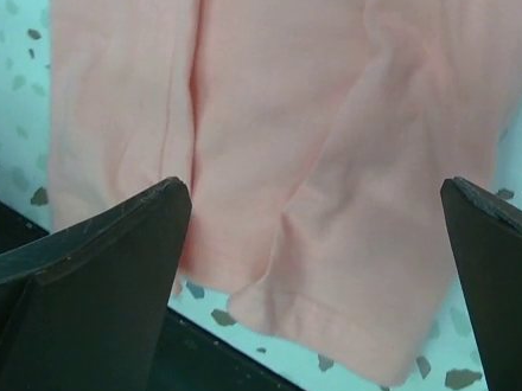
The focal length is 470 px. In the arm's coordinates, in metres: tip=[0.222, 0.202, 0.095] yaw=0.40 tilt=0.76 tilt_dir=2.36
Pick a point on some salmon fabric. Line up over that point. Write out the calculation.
Salmon fabric: at (301, 25)
Where the gripper would land: (373, 137)
Gap right in the image ≈ -0.036 m
Gap up in the image ≈ 0.053 m
Image right, in the arm's axes = (cos(yaw), sin(yaw)) = (cos(0.40), sin(0.40)) = (0.921, 0.389)
Image up, in the arm's axes = (-sin(yaw), cos(yaw)) = (-0.389, 0.921)
Move = gap right × image right + gap up × image up = -0.036 × (0.921, 0.389) + 0.053 × (-0.389, 0.921) = (-0.054, 0.035) m
New position = tip + move = (0.222, 0.202) + (-0.054, 0.035) = (0.168, 0.237) m
Distance to move = √((-0.054)² + 0.035²) = 0.064 m
Lined up before the move (within 0.02 m)? 0.064 ≥ 0.02, so no
